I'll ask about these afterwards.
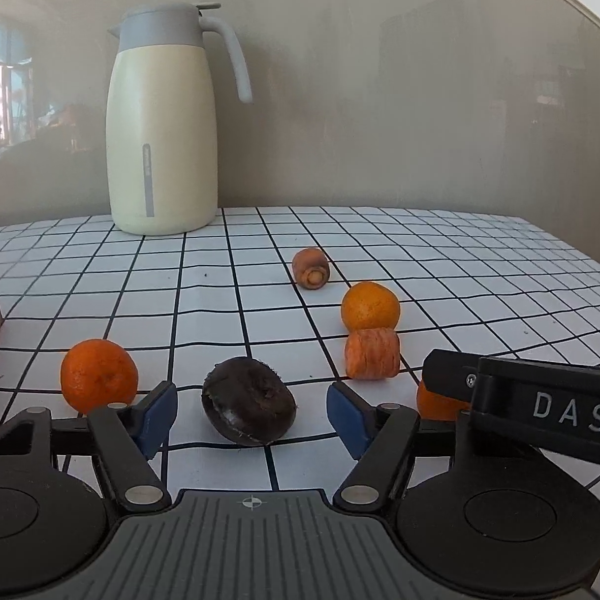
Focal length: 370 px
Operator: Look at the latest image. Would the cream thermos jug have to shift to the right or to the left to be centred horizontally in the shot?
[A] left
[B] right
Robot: [B] right
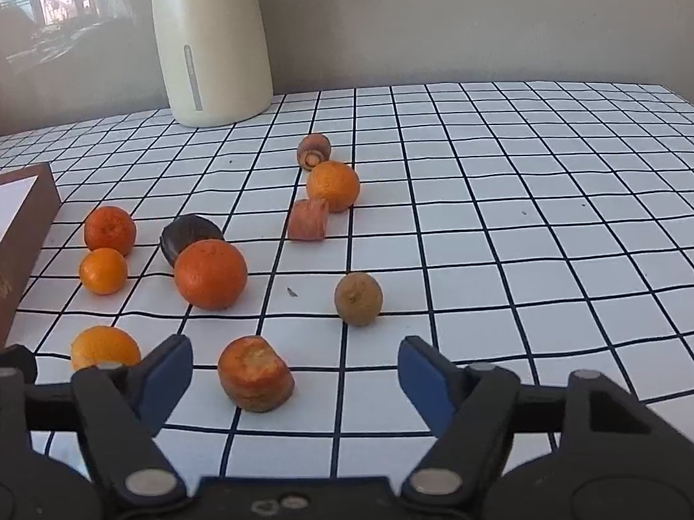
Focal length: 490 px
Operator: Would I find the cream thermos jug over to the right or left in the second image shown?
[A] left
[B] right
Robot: [A] left
